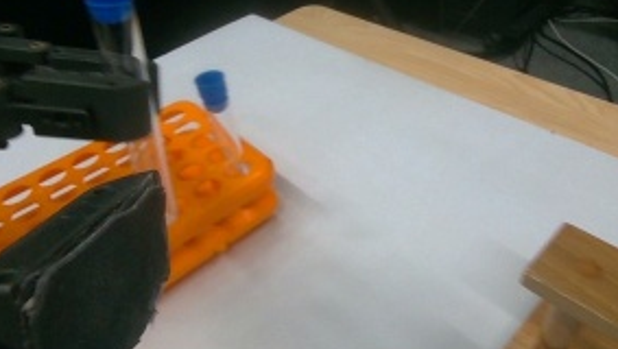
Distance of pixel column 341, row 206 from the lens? Around 13.3 inches.
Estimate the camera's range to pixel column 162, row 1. Around 45.9 inches.
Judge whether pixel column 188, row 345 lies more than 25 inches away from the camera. No.
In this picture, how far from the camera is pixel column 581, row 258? Around 7.1 inches.
